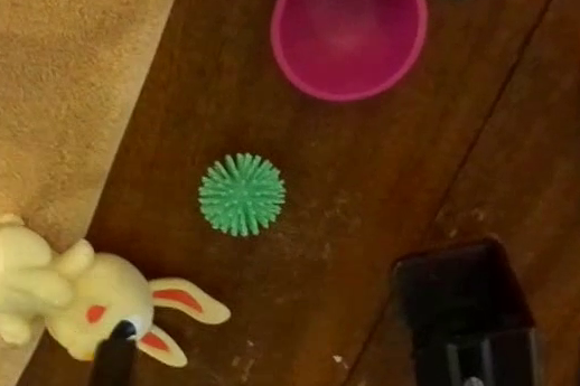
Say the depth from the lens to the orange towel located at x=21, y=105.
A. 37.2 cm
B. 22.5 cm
A. 37.2 cm

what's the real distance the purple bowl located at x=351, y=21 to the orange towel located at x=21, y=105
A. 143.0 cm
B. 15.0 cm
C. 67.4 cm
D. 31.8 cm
B. 15.0 cm

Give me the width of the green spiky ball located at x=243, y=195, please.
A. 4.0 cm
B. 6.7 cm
A. 4.0 cm

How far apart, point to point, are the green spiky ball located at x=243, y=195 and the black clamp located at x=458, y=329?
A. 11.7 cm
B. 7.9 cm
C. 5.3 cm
A. 11.7 cm

